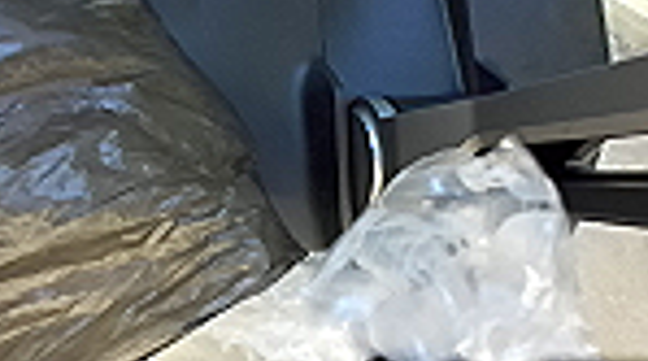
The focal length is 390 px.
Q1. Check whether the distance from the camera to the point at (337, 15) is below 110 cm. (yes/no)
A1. yes

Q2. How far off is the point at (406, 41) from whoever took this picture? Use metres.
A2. 0.502 m

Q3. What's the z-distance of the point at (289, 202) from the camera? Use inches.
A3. 15.1 in

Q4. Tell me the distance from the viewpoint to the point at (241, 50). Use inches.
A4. 15.7 in

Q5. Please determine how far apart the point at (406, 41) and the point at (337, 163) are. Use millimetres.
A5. 211 mm

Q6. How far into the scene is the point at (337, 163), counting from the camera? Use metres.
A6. 0.397 m

